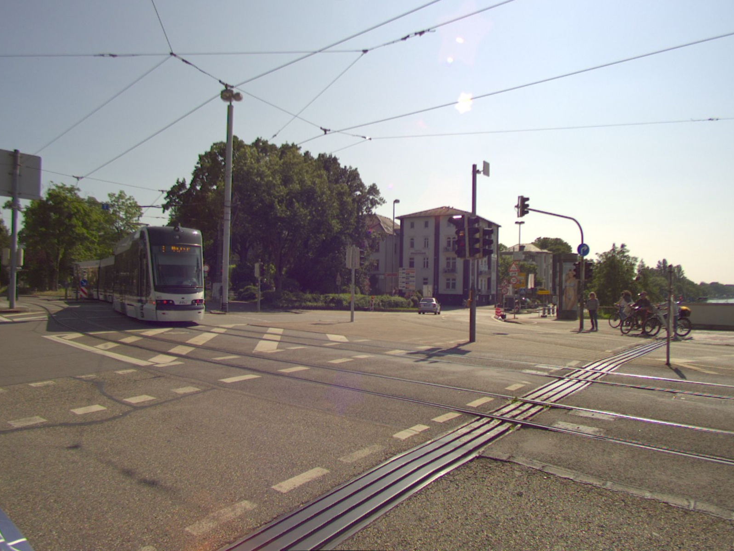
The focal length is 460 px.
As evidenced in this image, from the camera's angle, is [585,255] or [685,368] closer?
[685,368]

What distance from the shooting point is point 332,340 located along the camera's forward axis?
1311 centimetres

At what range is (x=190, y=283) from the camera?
52.3 ft

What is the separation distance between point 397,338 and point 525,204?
9.86m

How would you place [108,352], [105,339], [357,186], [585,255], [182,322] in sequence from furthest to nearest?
1. [357,186]
2. [585,255]
3. [182,322]
4. [105,339]
5. [108,352]

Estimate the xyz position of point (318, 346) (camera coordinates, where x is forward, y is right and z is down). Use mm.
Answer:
(11706, -1252, 1767)

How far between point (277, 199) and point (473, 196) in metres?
24.6

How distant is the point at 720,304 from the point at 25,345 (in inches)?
1017

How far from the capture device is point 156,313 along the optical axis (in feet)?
49.8

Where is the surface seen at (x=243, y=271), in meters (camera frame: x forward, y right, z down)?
(52.72, -14.40, -0.52)

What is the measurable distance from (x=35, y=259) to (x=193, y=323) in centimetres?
6314

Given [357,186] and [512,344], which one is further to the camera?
[357,186]

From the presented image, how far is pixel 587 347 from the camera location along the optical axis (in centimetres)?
1271

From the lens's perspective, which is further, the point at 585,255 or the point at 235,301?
the point at 235,301

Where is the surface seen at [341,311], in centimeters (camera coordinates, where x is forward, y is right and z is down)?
(4241, -238, 321)

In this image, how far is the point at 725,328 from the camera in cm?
2046

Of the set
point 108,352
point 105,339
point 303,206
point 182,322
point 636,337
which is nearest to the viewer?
point 108,352

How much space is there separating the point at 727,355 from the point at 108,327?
19.6m

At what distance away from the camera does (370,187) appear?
2451 inches

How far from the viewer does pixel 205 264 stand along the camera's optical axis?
655 inches

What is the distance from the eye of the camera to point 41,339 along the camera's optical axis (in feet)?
42.0

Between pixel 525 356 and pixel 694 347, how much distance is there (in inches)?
304

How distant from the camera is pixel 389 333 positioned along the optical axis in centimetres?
1573
